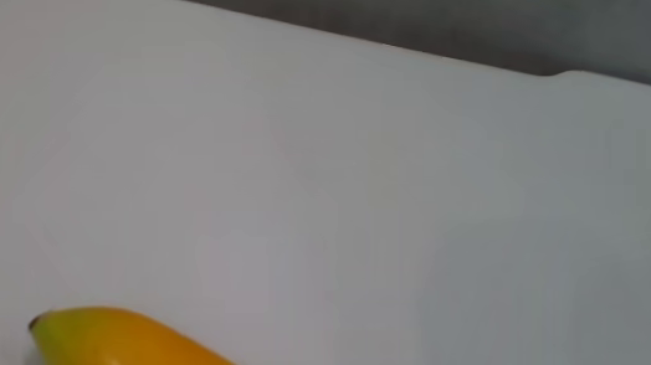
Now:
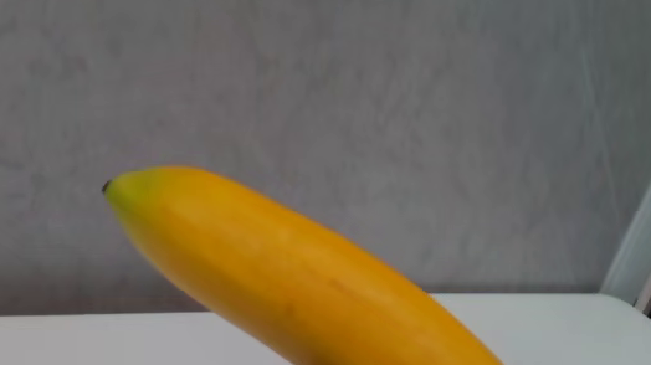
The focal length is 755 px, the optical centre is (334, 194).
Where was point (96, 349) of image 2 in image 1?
[351, 60]
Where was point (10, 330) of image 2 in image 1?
[270, 25]
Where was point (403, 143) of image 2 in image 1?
out of view
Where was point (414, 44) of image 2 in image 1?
out of view
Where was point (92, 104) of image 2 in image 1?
out of view
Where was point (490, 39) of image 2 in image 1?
out of view
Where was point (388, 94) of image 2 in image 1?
out of view
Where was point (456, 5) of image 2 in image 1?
out of view
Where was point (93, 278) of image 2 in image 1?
out of view
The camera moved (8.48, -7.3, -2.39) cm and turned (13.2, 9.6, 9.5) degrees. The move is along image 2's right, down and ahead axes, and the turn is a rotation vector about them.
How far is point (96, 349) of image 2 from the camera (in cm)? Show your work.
Same point in image 1: (351, 60)
Lens distortion: small
With the camera's turn undone = (351, 60) rotated by (-13.2, -9.6, -9.5) degrees = (216, 244)
Parallax in x = 216 − 96 = 120 px
Pixels from centre = 216 − 334 = -118 px
Depth = (focal length × move right − pixels from centre × move ahead) / parallax = (755 × 8.48 − (-118) × (-2.39)) / 120 = (6402.4 − 282.02) / 120 = 6120.38 / 120 = 51.0 cm
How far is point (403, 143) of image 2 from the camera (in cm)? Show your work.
Same point in image 1: out of view, so can't triangulate
Depth by eye ≈ 58.4 cm
